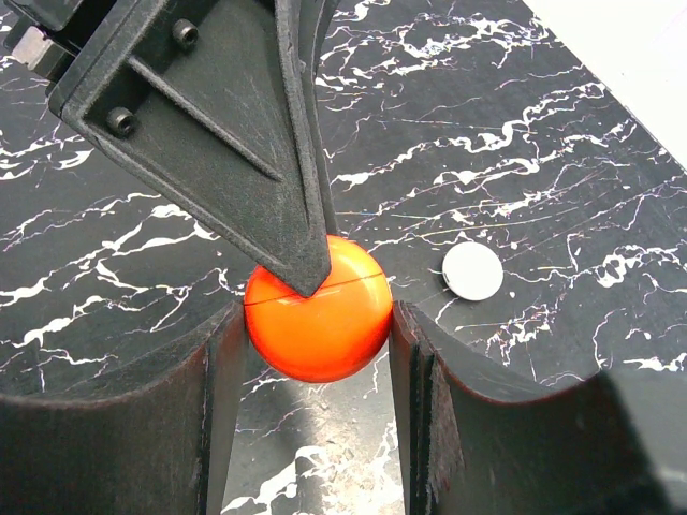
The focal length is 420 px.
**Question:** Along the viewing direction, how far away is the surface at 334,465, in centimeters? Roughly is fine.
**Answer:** ~28 centimeters

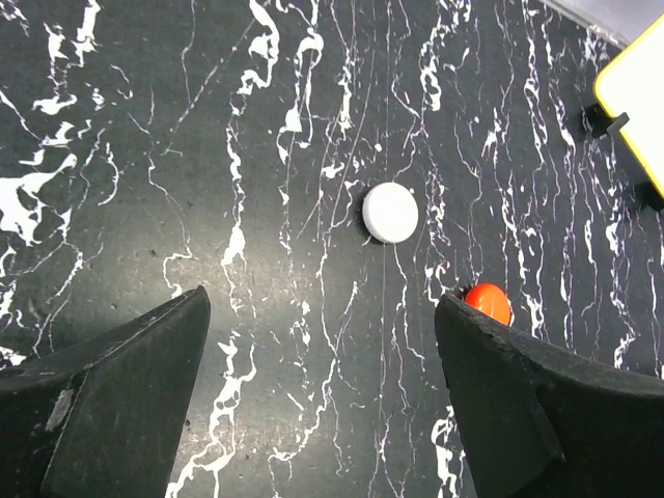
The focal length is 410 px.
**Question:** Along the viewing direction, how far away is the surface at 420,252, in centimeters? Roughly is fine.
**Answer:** ~36 centimeters

